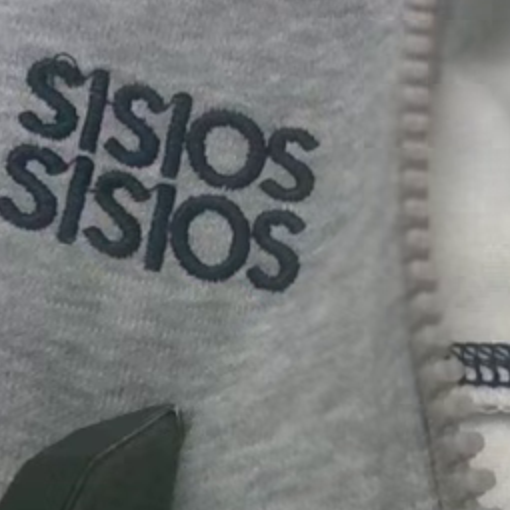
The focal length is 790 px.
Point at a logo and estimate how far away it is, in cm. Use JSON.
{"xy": [117, 197], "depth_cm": 10.3}
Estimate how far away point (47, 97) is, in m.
0.10
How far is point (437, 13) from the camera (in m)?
0.11
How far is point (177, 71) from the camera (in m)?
0.11
